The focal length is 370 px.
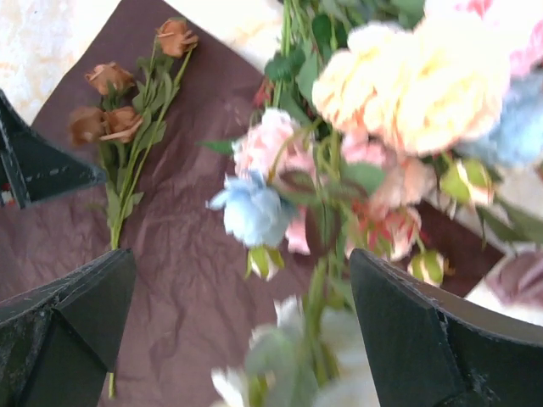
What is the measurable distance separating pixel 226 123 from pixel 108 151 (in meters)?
0.153

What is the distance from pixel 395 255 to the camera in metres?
0.328

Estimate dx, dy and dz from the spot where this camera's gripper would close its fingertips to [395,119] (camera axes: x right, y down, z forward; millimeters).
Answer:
(85, -70, 69)

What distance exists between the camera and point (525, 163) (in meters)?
0.248

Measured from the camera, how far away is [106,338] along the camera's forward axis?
114mm

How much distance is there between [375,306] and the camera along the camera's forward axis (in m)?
0.121

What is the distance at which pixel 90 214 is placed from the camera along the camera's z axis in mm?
455

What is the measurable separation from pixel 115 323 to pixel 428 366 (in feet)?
0.318

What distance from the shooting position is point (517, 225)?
241 millimetres

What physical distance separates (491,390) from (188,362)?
37.9 cm

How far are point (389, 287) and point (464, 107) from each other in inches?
5.42

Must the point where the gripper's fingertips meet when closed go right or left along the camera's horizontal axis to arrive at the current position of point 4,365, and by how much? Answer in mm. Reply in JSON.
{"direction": "left", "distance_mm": 37}

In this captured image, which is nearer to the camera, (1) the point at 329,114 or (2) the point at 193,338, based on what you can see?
(1) the point at 329,114

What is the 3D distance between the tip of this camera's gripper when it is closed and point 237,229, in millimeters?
90

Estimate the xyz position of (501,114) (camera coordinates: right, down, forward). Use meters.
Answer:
(0.142, -0.055, 0.234)

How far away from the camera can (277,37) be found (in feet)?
1.361

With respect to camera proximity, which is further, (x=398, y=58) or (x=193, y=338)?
(x=193, y=338)

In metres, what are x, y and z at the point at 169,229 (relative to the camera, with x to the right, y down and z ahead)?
(-0.119, 0.030, 0.420)

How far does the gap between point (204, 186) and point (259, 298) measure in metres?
0.138

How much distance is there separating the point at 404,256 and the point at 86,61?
47.9cm

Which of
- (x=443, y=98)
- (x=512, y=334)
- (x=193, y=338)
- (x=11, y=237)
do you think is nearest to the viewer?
(x=512, y=334)

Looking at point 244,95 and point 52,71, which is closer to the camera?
point 244,95

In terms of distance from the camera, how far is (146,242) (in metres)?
0.427

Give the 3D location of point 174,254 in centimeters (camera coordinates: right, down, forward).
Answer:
(-11.2, 5.9, 41.4)

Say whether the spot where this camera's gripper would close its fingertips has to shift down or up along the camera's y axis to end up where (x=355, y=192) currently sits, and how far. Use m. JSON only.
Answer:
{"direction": "up", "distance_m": 0.028}

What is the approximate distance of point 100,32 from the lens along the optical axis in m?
0.496

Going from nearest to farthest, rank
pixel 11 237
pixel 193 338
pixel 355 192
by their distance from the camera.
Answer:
pixel 355 192 → pixel 193 338 → pixel 11 237
